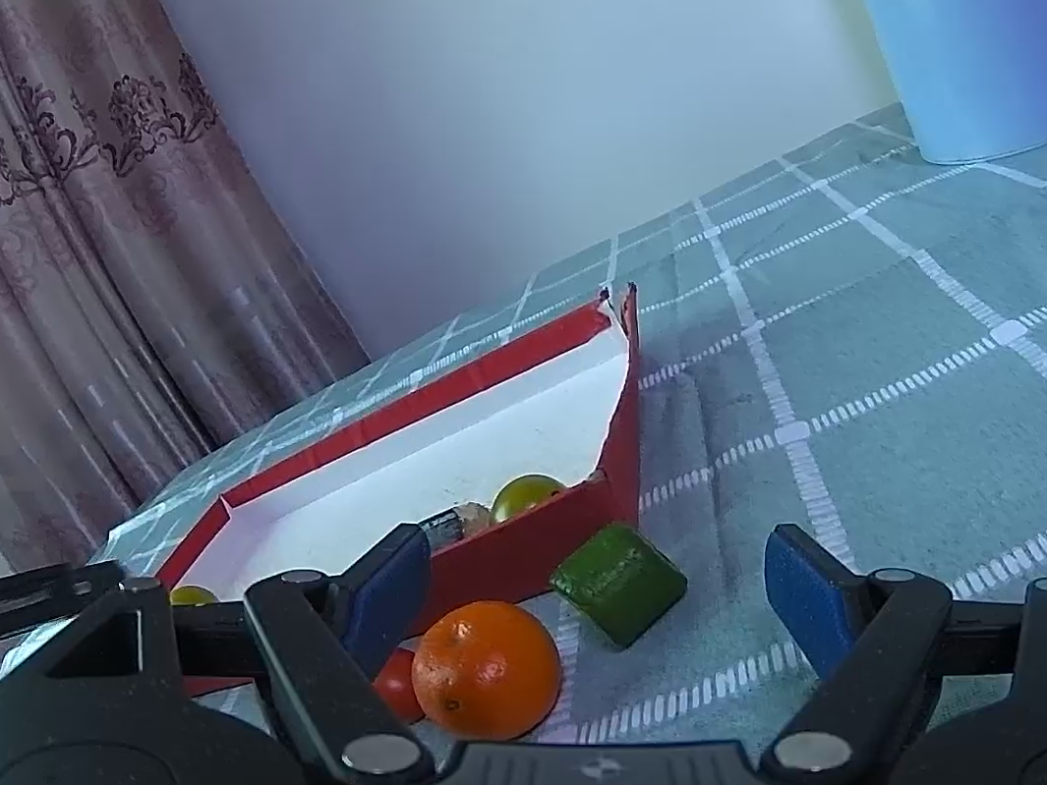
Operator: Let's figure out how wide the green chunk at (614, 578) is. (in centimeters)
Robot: The true width of the green chunk at (614, 578) is 3.1 cm.
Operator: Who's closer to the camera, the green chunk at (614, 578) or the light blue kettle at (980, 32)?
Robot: Of the green chunk at (614, 578) and the light blue kettle at (980, 32), nearest the camera position is the green chunk.
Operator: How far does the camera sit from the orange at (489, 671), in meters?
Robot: The z-distance from the camera to the orange at (489, 671) is 0.185 m.
